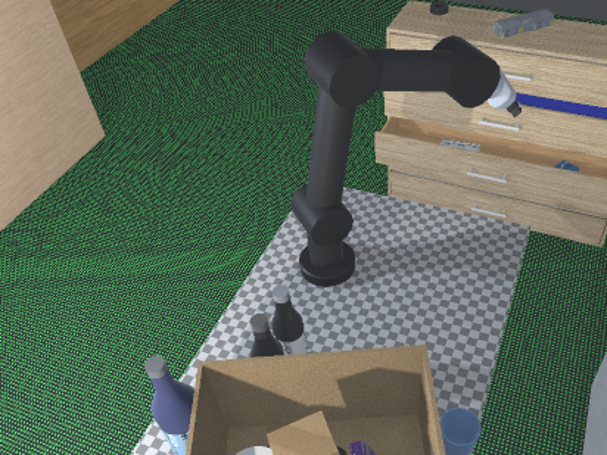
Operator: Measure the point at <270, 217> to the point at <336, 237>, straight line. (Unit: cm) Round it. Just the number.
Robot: 122
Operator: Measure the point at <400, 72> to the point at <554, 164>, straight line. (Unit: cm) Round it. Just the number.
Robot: 122
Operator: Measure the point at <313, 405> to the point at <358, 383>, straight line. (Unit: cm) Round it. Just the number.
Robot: 11
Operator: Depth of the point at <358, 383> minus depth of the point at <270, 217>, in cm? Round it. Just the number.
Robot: -145
